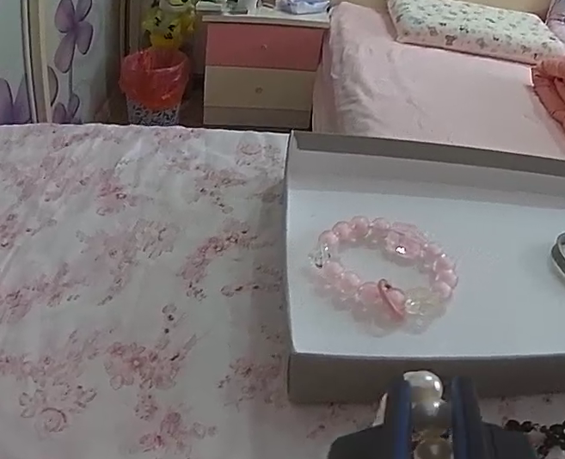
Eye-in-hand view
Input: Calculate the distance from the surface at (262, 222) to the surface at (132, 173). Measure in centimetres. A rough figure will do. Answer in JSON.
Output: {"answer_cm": 12}
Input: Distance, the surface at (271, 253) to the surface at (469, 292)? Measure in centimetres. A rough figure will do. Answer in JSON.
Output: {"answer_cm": 12}
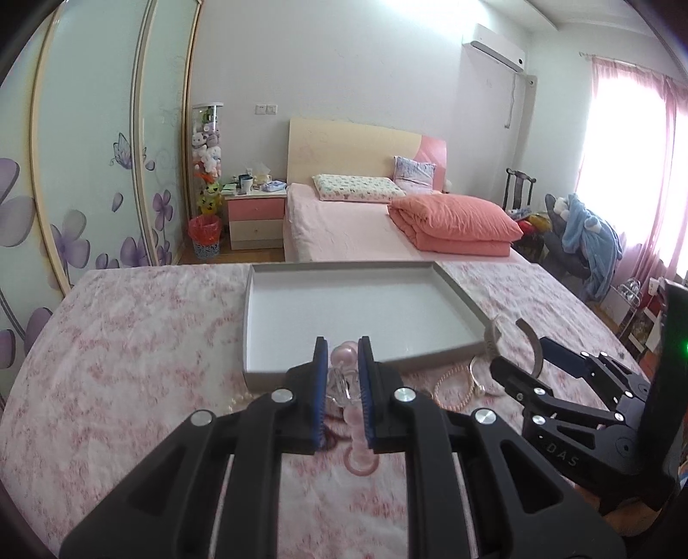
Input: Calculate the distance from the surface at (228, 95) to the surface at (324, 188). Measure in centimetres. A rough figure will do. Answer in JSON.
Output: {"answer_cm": 117}
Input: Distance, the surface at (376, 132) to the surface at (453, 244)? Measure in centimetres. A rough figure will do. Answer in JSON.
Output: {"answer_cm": 135}
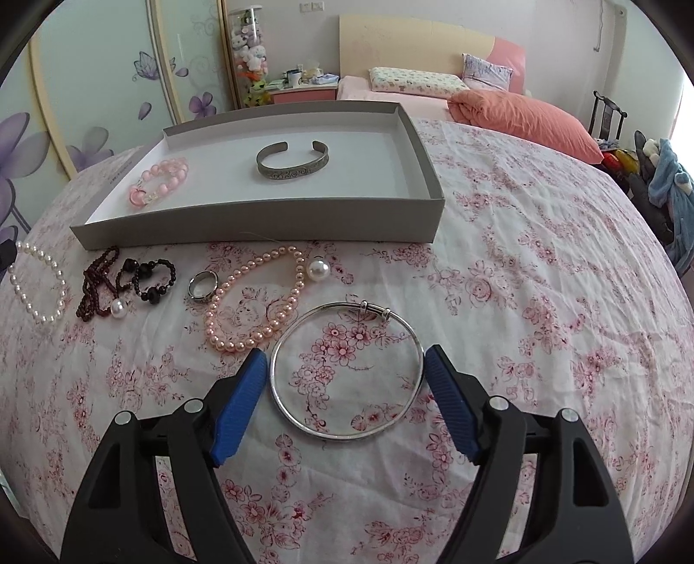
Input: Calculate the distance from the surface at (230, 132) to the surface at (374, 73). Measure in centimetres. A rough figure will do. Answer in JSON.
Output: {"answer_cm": 166}
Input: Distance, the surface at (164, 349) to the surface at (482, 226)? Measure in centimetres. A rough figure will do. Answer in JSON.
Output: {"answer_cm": 22}
